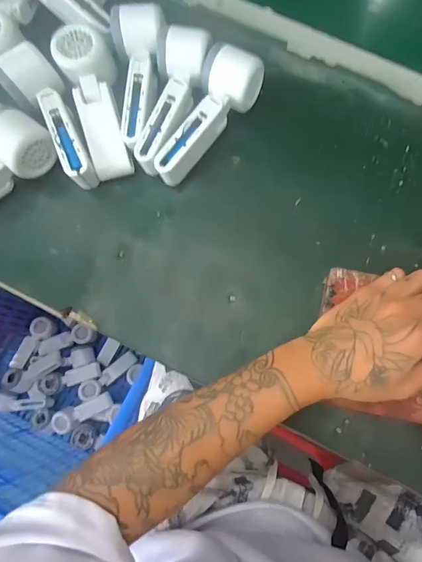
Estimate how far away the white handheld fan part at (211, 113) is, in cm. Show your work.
Endpoints: (246, 50), (172, 186)
Actual size ≈ 17.0 cm
Apparent size = √((246 − 172)² + (186 − 50)²) = 155 px
Focal length ≈ 390 px
Depth = focal length × actual size ÷ apparent size = 390 × 17.0 ÷ 155 = 42.8 cm
